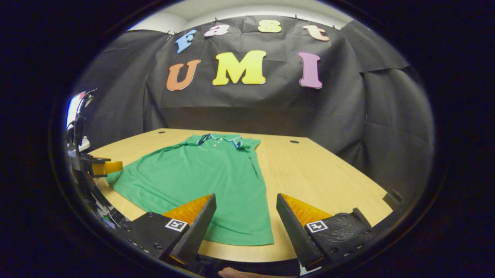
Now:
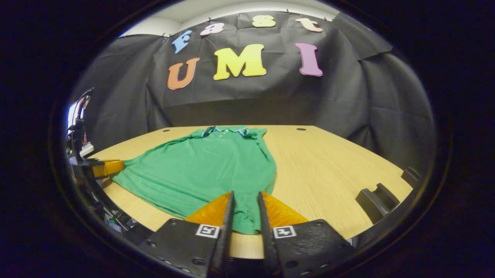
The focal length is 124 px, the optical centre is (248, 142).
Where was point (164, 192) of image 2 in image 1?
[162, 203]
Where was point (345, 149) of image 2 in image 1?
[334, 166]
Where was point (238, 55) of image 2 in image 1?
[239, 60]
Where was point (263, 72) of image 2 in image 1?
[263, 80]
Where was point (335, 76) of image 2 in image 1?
[335, 89]
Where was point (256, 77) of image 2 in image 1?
[255, 85]
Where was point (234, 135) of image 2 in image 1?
[228, 145]
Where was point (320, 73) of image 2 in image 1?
[319, 85]
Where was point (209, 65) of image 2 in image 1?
[209, 68]
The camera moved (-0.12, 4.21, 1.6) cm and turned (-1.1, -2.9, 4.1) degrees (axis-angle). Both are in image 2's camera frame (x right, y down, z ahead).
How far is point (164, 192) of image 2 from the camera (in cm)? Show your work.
In image 1: (162, 203)
Lens distortion: too large to triangulate
Depth by eye ≈ 16.3 cm
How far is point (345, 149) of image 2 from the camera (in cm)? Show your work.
In image 1: (334, 166)
Lens distortion: too large to triangulate
Depth by eye ≈ 32.2 cm
